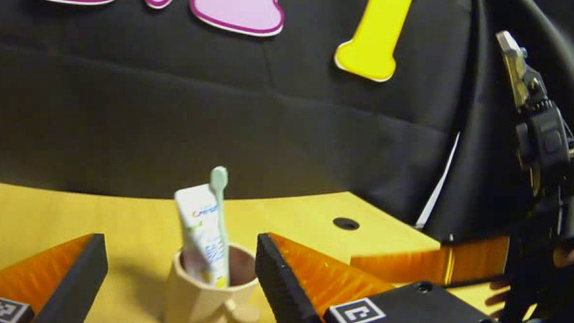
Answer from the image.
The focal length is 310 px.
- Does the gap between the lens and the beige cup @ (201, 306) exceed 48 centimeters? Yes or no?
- No
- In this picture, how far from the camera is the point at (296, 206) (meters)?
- 0.587 meters
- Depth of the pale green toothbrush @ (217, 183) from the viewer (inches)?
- 10.0 inches
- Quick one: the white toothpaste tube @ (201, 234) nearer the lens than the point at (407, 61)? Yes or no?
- Yes
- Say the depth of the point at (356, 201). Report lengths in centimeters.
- 66.5 centimeters
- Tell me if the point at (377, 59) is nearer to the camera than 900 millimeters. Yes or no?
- Yes
